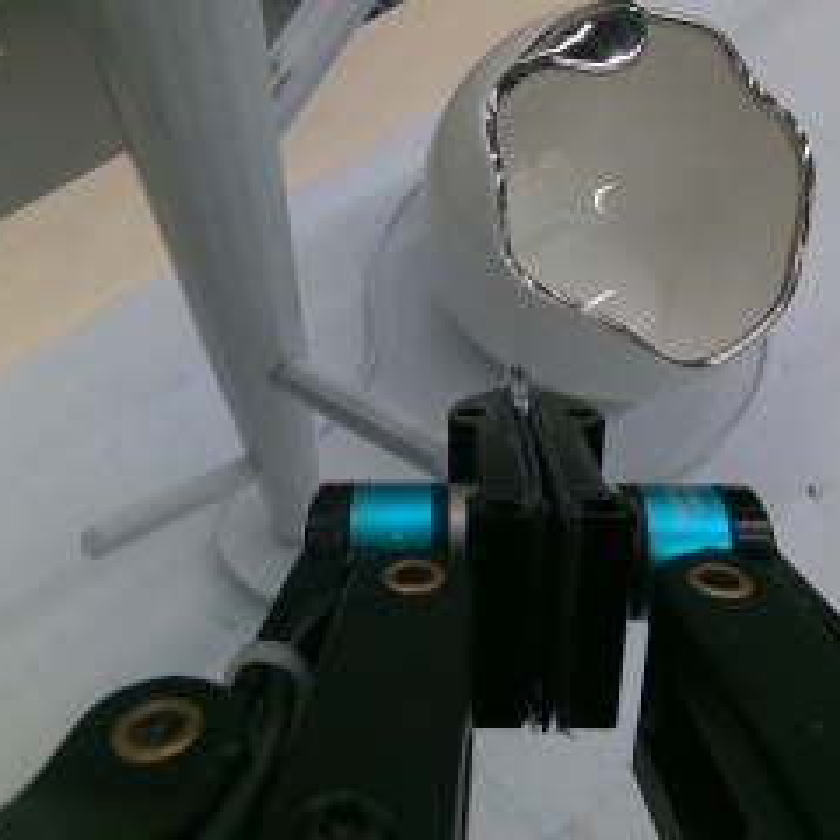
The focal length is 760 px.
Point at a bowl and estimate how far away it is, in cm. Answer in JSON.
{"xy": [617, 187], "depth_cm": 29.9}
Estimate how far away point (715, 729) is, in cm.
6.0
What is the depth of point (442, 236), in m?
0.240
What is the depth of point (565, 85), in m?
0.249
